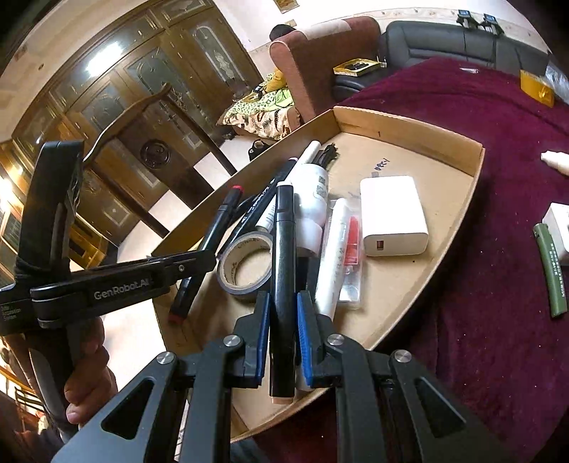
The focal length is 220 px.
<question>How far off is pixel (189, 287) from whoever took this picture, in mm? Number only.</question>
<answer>167</answer>
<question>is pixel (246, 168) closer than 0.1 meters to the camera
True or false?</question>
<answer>False</answer>
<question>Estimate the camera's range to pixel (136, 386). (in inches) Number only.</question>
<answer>1.9</answer>
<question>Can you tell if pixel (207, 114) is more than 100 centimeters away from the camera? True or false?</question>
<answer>True</answer>
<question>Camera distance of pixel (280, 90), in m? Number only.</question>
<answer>1.512</answer>
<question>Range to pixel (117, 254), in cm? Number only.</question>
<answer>239.0</answer>
